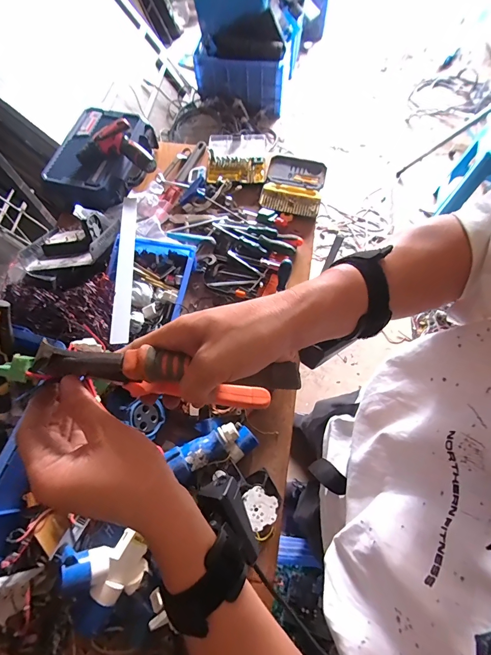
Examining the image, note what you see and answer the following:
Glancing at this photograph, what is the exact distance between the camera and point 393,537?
0.31m

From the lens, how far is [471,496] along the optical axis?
0.855 ft

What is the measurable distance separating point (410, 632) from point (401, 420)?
0.19 metres

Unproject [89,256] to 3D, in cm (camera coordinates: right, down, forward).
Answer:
(-38.2, -17.2, 81.0)

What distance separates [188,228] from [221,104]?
1726mm

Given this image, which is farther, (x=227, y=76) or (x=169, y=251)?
(x=227, y=76)

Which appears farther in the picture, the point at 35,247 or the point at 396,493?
the point at 35,247

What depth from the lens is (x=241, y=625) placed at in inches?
8.69

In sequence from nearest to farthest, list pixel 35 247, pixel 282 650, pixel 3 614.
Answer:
1. pixel 282 650
2. pixel 3 614
3. pixel 35 247

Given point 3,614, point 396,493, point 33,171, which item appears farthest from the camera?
point 33,171

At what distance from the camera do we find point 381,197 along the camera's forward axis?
2.19m

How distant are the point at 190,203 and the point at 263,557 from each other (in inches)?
38.20

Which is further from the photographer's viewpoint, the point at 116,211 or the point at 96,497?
the point at 116,211

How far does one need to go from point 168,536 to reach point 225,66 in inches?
109.40

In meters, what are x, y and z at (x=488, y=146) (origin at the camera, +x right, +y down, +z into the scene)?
(1.316, -0.982, 1.796)

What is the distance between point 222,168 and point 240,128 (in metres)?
1.45

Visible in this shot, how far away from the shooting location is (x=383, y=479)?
390mm

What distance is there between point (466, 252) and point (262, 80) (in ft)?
8.50

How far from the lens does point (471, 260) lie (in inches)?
11.65

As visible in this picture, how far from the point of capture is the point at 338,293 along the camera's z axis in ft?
0.79

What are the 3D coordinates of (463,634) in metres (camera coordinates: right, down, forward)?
(0.142, 0.200, 0.216)

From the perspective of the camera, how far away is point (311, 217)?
1.04 meters

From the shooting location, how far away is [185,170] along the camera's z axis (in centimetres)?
118.2
